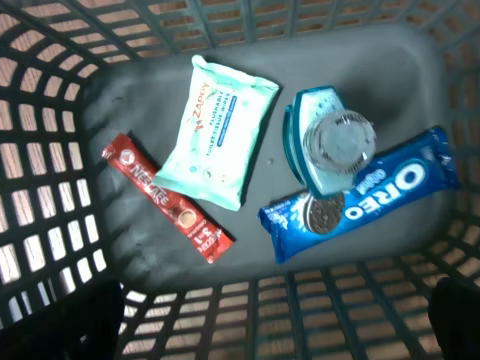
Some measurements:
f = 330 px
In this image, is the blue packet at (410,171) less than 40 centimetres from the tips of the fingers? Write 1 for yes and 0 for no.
1
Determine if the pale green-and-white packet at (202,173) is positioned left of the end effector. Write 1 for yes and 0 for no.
1
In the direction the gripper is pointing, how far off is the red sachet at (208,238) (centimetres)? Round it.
~20 centimetres.
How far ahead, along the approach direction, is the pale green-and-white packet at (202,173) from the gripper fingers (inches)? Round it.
~8 inches.
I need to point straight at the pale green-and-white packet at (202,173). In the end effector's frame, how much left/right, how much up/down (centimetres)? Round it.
Left 7 centimetres, then down 6 centimetres.
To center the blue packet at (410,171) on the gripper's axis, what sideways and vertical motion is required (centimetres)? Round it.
Right 13 centimetres, then down 6 centimetres.
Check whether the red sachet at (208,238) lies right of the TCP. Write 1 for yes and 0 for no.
0
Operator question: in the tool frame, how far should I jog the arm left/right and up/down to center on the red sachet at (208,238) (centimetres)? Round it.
Left 7 centimetres, then down 13 centimetres.
